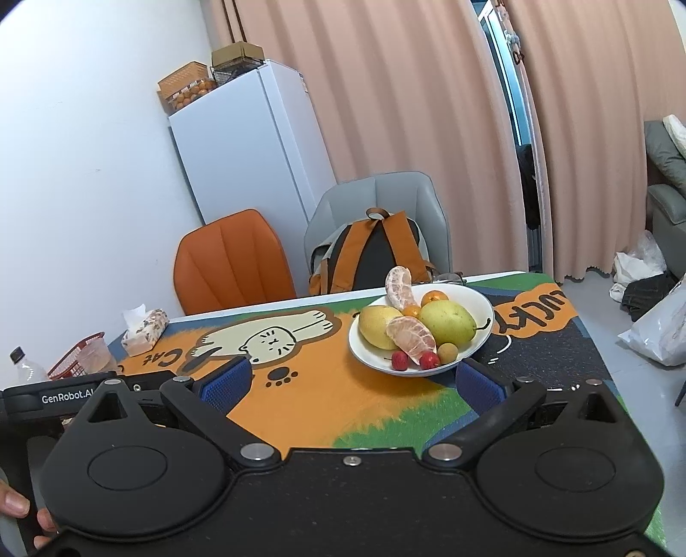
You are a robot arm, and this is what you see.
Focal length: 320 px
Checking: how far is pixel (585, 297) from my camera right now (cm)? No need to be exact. Around 145cm.
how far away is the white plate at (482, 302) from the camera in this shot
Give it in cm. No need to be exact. Around 44cm.
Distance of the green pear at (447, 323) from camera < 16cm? No.
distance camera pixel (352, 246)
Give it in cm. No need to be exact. Around 91cm.
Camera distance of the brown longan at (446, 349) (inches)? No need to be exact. Around 15in.
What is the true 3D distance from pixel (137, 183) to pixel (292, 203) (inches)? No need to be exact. Around 26in.
